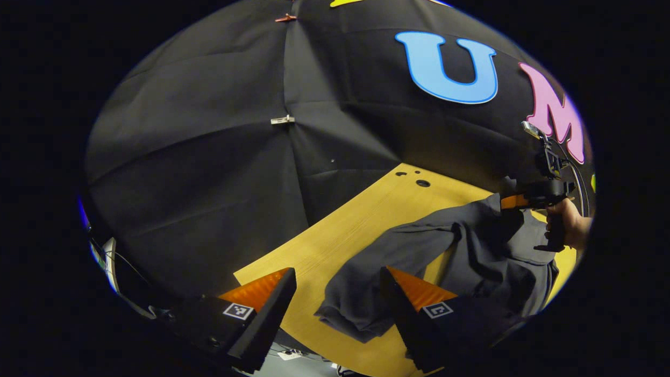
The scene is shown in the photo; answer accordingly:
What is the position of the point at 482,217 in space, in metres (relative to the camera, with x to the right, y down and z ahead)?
(0.371, 0.079, 0.308)

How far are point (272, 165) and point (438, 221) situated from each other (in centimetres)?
60.9

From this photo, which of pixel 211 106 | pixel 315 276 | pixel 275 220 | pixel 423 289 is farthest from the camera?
pixel 275 220

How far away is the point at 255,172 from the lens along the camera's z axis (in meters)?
0.607

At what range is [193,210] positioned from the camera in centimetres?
45.9

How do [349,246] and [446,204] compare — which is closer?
[349,246]

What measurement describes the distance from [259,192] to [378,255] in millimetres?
538

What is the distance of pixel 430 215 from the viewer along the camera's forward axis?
364 mm

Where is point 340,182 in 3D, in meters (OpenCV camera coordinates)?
(0.023, -0.031, 0.777)

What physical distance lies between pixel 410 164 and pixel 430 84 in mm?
390

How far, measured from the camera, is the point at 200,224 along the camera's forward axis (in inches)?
19.19

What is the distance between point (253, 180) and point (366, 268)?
1.787 ft

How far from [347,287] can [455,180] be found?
597 millimetres

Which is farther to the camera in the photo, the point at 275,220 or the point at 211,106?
the point at 275,220

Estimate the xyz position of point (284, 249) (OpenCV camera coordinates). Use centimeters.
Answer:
(-10.6, 14.2, 32.5)

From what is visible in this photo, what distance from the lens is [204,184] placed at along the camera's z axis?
0.476m

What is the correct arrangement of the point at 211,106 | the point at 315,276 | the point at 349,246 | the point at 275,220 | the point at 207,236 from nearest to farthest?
1. the point at 315,276
2. the point at 349,246
3. the point at 211,106
4. the point at 207,236
5. the point at 275,220

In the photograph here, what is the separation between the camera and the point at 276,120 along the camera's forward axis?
59.2cm

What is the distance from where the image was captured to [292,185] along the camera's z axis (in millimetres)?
738

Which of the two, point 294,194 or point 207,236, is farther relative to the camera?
point 294,194

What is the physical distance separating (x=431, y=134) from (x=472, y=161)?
0.188 meters

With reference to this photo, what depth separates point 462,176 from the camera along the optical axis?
1.730 ft

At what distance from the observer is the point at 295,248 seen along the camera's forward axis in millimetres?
327
